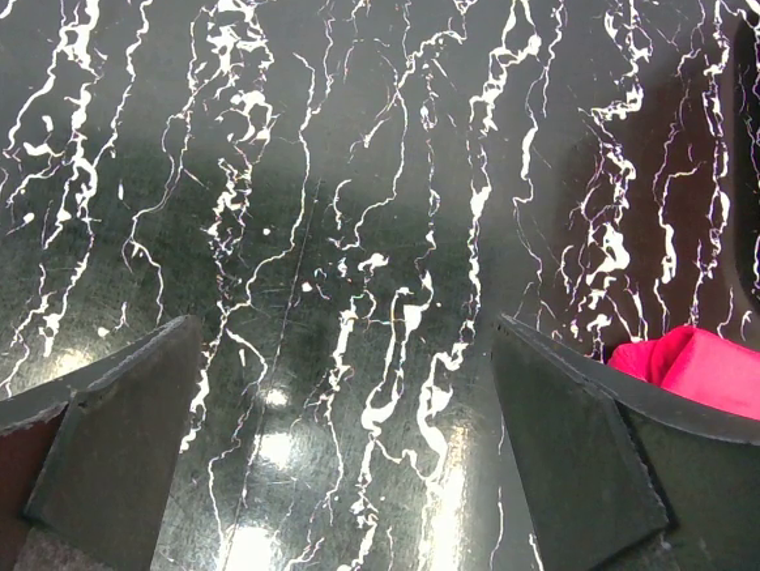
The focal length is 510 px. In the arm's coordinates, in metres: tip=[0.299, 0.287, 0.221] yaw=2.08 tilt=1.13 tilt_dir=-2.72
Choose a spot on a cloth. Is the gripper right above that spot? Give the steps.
Cloth: pixel (691, 362)
Spot straight below the gripper: (291, 366)
Error right in the picture: about 0.292 m
Error up in the picture: about 0.000 m
Picture right, in the arm's axes = (cos(yaw), sin(yaw)) = (cos(2.08), sin(2.08)) = (-0.487, 0.873)
Picture up, in the arm's axes = (-sin(yaw), cos(yaw)) = (-0.873, -0.487)
Move = error right * picture right + error up * picture up = 0.292 * (-0.487, 0.873) + 0.000 * (-0.873, -0.487) = (-0.142, 0.255) m
New position = tip + move = (0.299, 0.287) + (-0.142, 0.255) = (0.157, 0.542) m
Length of the move = sqrt((-0.142)^2 + 0.255^2) = 0.292 m
Lined up (within 0.02 m)? 0.292 >= 0.02, so no
